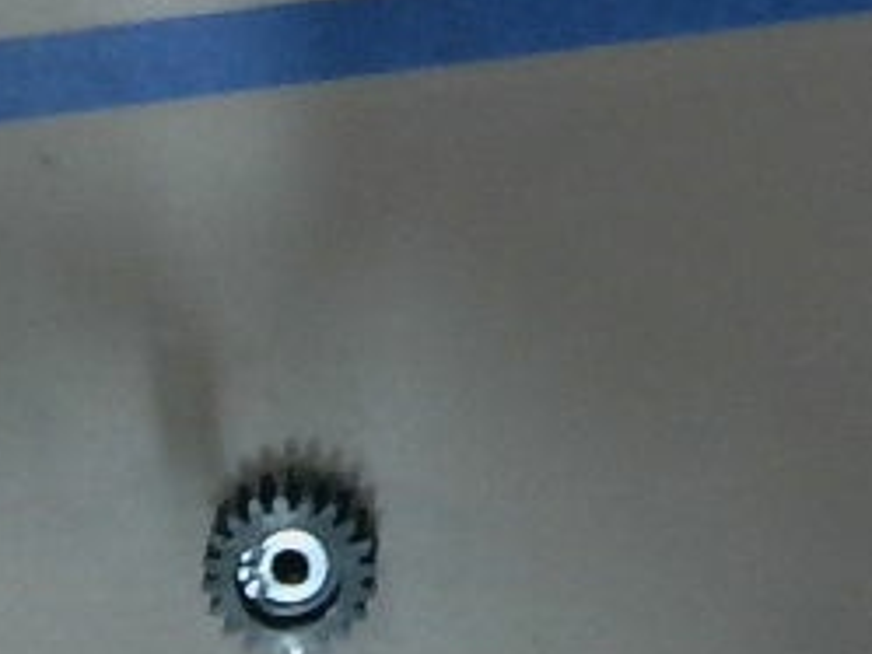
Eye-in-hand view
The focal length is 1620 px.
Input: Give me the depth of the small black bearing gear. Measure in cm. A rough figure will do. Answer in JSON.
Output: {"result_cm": 20}
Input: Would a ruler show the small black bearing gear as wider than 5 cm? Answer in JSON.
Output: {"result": false}
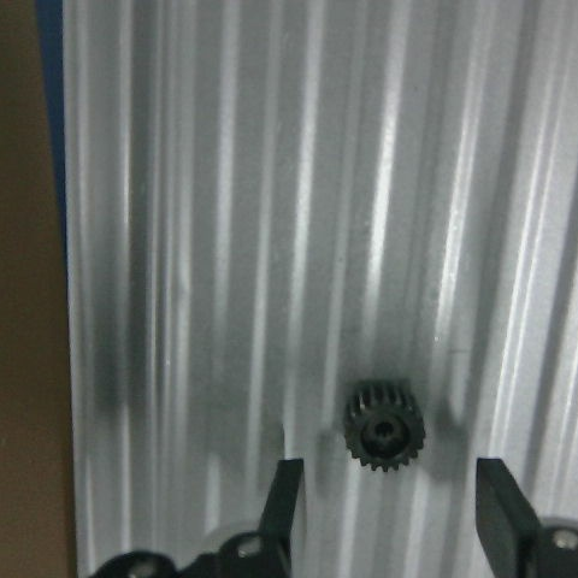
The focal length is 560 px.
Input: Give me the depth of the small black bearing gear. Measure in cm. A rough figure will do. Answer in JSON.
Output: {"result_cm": 15}
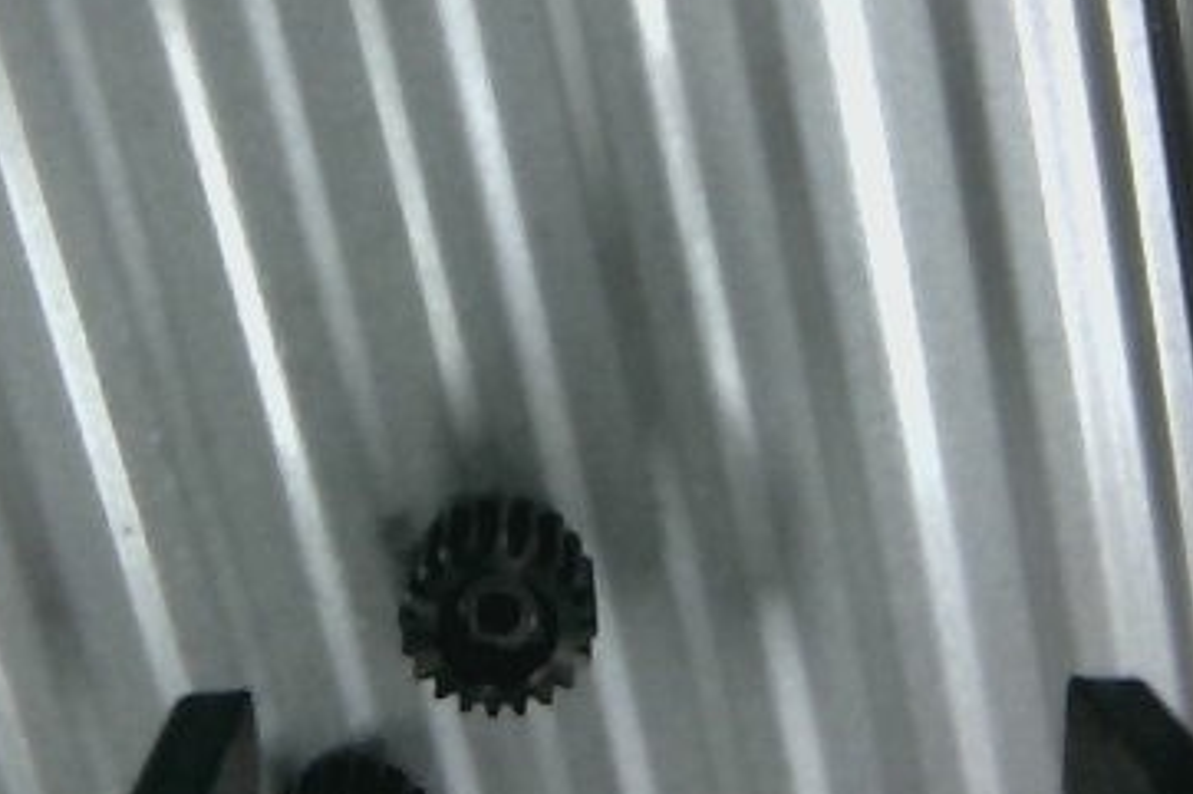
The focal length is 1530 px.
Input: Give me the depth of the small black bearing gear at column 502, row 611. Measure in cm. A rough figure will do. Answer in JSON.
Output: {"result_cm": 17}
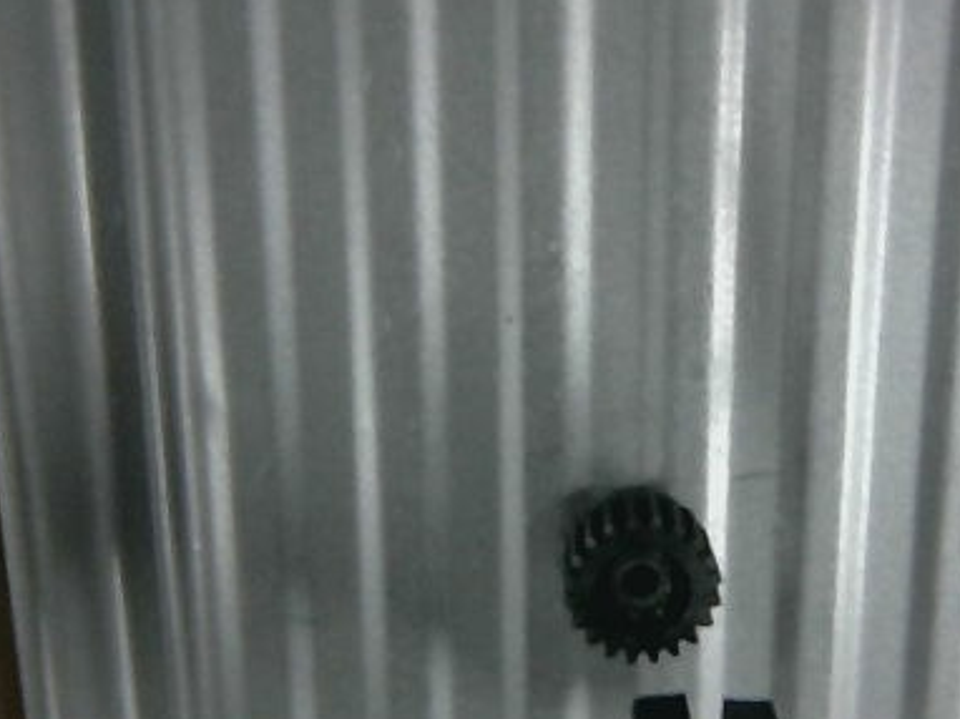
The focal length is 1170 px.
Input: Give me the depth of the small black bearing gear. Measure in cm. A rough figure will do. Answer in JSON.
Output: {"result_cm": 16}
